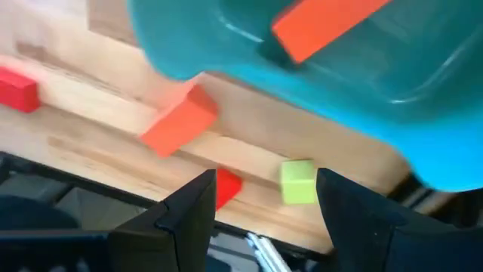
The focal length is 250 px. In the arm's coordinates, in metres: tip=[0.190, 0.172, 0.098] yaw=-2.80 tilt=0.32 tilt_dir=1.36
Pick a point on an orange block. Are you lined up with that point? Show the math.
Orange block: at (331, 27)
Spot straight below the gripper: (282, 80)
Offset right in the image ≈ 0.024 m
Offset up in the image ≈ 0.048 m
Image right, in the arm's axes = (cos(yaw), sin(yaw)) = (cos(-2.80), sin(-2.80)) = (-0.942, -0.335)
Image up, in the arm's axes = (-sin(yaw), cos(yaw)) = (0.335, -0.942)
Move = offset right · image right + offset up · image up = 0.024 · (-0.942, -0.335) + 0.048 · (0.335, -0.942) = (-0.007, -0.053) m
New position = tip + move = (0.190, 0.172) + (-0.007, -0.053) = (0.183, 0.119) m
Length of the move = √((-0.007)² + (-0.053)²) = 0.053 m
Lined up (within 0.02 m)? 0.053 ≥ 0.02, so no
